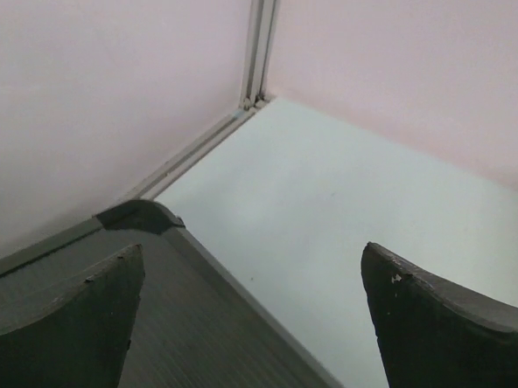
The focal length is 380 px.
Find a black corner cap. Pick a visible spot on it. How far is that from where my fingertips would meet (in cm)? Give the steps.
Where the fingertips would meet: pixel (251, 255), depth ≈ 14.9 cm
Black corner cap: pixel (137, 215), depth ≈ 27.1 cm
Forward = object depth - fingertip depth = 27.1 - 14.9 = 12.2 cm
Right of the fingertips ≈ -8.3 cm
Down from the fingertips ≈ -1.3 cm
Total distance = sqrt(forward^2 + right^2 + down^2) = sqrt(12.2^2 + (-8.3)^2 + (-1.3)^2) = 14.8 cm
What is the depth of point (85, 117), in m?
0.367
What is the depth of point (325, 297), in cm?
35.8
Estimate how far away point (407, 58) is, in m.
0.497
